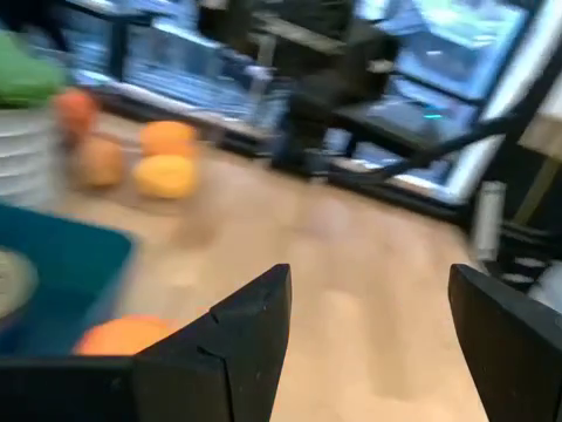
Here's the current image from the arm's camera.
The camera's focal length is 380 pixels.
Query: Give the distance from the end effector fingertips to the orange seen at (127,335).
A. 0.20m B. 0.10m
Result: A
